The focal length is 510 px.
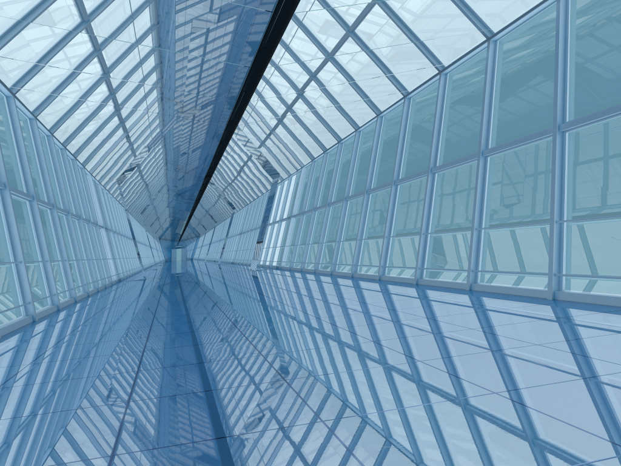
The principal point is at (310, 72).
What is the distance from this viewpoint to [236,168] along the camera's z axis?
1886 cm

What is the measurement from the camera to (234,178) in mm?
21480

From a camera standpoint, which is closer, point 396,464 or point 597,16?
point 396,464

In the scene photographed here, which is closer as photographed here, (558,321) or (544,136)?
(558,321)

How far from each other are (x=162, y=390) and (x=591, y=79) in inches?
2084

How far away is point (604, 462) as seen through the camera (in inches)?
76.5

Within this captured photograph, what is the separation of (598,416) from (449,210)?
35.0 m

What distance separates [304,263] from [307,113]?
9378 mm

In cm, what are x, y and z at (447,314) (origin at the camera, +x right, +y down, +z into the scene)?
(158, 278, 591)

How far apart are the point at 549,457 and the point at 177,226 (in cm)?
5286

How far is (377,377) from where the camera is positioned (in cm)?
341

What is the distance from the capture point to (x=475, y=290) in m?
8.18

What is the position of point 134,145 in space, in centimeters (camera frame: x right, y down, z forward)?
(-514, 212, 1504)

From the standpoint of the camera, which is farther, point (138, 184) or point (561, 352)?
point (138, 184)

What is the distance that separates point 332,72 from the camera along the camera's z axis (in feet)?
30.9

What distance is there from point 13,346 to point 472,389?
5381 millimetres

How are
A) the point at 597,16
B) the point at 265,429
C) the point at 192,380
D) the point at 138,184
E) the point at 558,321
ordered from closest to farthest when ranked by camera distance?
the point at 265,429 → the point at 192,380 → the point at 558,321 → the point at 138,184 → the point at 597,16

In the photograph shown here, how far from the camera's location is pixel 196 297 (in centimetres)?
1094

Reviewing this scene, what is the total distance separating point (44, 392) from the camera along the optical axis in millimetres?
3633

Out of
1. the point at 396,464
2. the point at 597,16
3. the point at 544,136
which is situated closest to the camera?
the point at 396,464

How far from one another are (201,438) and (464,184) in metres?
37.6

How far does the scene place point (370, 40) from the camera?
8.16 m

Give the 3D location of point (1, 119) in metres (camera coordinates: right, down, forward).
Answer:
(-15.90, 2.38, 26.42)
